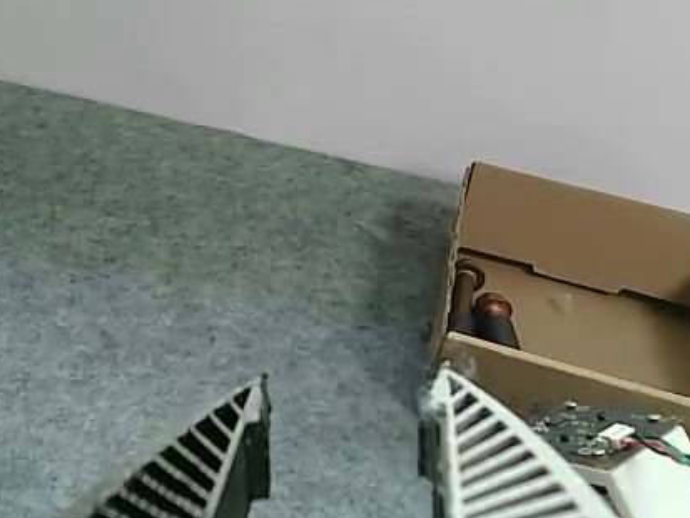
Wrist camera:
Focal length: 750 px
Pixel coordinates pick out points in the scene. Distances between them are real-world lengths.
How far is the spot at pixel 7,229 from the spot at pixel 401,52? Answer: 25.2cm
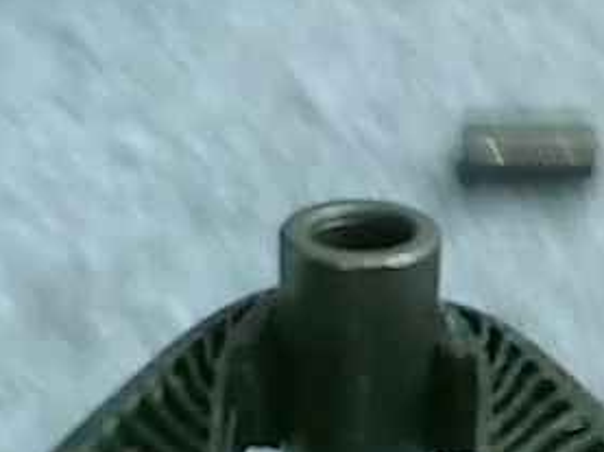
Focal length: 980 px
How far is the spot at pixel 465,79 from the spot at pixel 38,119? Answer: 11.9cm
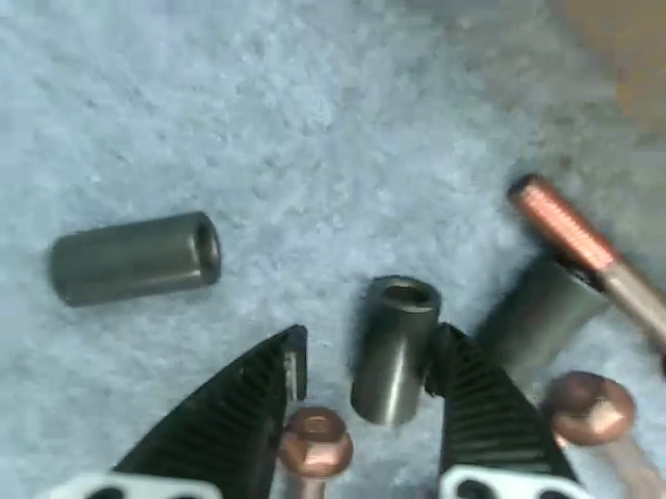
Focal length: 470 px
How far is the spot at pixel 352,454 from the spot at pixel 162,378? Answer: 5.6cm
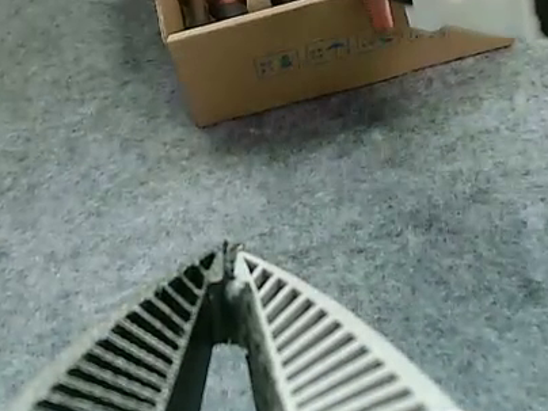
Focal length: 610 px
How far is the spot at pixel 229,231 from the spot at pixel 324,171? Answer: 4.7cm
